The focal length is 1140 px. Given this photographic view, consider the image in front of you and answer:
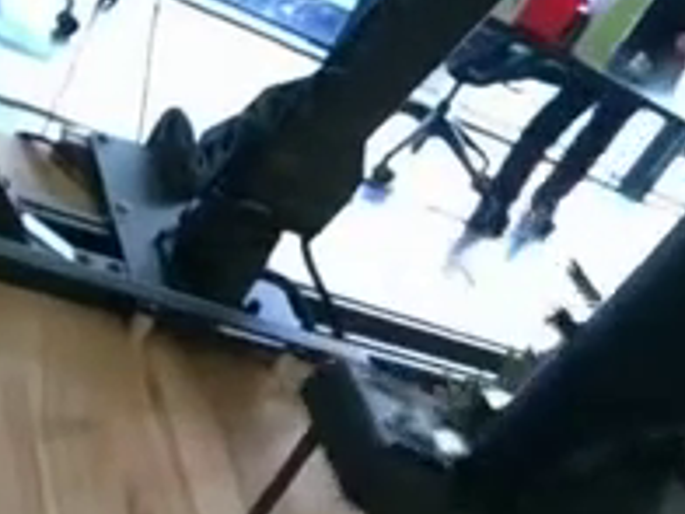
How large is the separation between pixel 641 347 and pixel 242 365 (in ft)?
1.481

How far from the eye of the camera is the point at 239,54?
12.642 ft

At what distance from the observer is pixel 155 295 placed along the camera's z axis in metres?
0.720

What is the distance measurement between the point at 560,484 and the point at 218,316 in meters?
0.416

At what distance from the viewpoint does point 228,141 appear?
721 mm

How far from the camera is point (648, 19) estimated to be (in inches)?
105.18

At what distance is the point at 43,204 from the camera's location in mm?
753

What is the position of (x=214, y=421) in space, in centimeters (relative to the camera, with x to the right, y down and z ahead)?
(-7.8, 10.1, 68.9)

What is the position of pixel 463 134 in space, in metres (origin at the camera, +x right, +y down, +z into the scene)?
(0.416, -0.409, 3.970)

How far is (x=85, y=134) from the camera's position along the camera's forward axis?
33.79 inches

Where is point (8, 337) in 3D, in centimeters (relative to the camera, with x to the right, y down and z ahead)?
(-19.0, 4.7, 64.6)

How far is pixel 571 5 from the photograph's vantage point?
2571 mm

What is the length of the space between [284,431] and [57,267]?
0.568ft

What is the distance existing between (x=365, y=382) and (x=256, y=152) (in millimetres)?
364

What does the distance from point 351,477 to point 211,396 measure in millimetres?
392

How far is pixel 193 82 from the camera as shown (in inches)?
135.96

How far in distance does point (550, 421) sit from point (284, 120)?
1.178 feet

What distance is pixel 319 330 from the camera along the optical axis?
0.813 m
